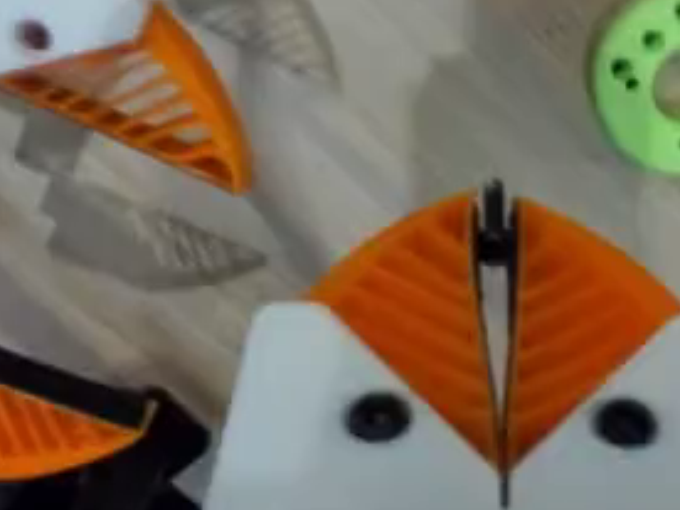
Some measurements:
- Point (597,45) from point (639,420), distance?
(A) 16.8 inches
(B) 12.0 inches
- B
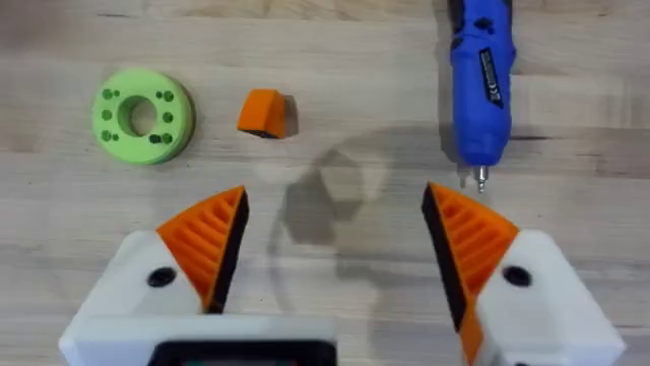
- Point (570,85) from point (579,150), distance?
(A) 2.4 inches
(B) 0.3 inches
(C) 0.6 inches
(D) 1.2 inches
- A
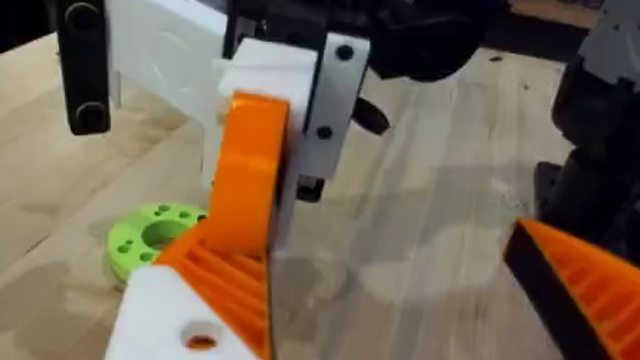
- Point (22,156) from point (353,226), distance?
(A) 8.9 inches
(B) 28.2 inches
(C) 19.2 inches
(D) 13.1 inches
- D
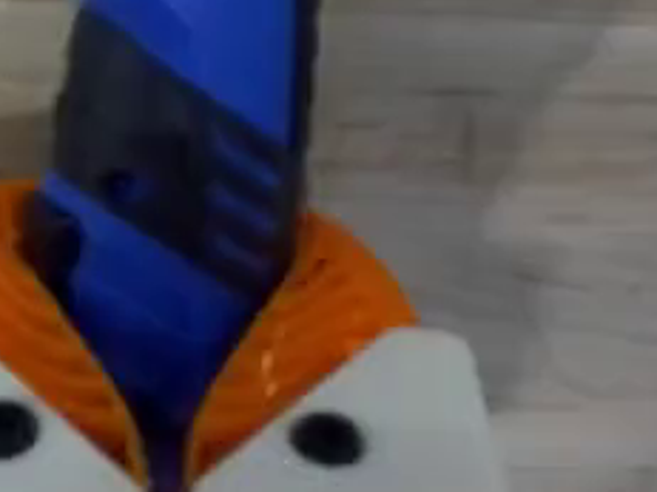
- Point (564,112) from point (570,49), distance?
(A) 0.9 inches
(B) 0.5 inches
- B
